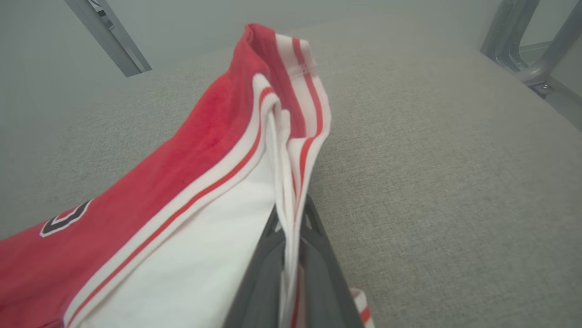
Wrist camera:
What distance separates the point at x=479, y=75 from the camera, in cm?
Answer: roughly 20.2 cm
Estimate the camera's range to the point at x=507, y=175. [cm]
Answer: roughly 13.7 cm
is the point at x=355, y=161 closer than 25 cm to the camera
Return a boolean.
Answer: true
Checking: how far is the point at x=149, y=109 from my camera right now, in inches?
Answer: roughly 9.7 in
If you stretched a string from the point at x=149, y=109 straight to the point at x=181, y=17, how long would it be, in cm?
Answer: roughly 39.4 cm
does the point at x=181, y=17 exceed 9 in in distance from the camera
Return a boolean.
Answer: true
